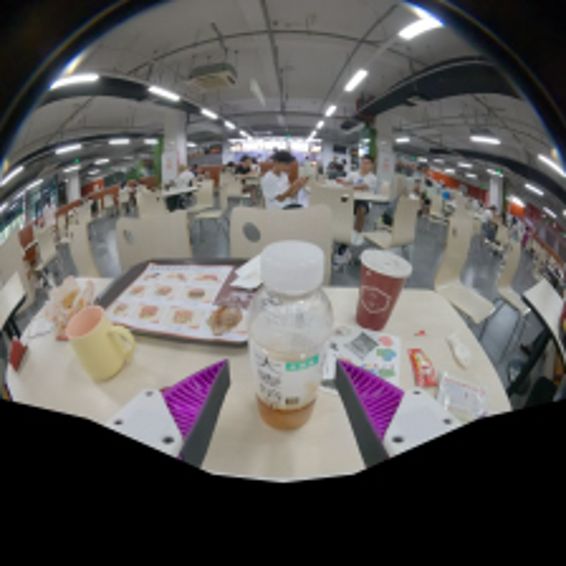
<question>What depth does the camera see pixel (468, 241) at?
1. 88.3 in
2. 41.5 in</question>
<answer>2</answer>
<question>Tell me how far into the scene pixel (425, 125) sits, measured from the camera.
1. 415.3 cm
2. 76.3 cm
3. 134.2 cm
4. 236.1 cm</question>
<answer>1</answer>
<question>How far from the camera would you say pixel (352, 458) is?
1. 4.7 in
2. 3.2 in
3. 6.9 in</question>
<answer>3</answer>
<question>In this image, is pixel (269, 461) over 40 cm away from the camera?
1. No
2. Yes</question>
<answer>1</answer>
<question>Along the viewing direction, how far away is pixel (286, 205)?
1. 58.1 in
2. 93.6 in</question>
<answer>2</answer>
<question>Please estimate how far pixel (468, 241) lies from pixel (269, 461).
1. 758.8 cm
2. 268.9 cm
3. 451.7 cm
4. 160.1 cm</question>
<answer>4</answer>
